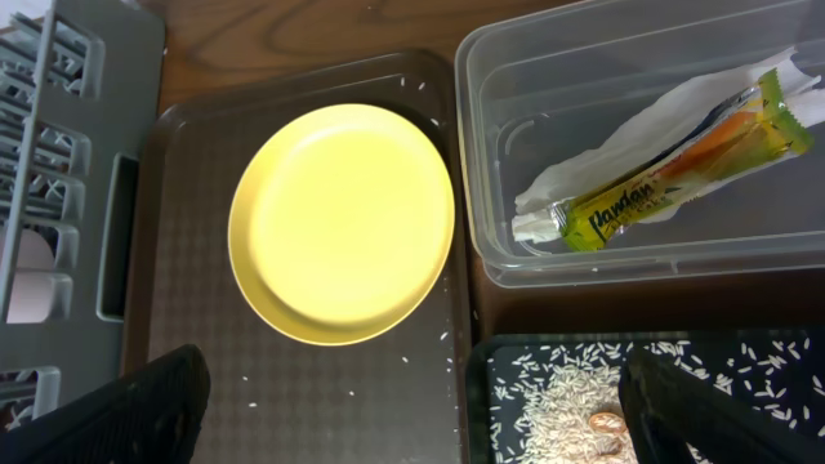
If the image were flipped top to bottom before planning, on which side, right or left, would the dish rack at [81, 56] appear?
Left
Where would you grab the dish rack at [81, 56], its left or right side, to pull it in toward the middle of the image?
Right
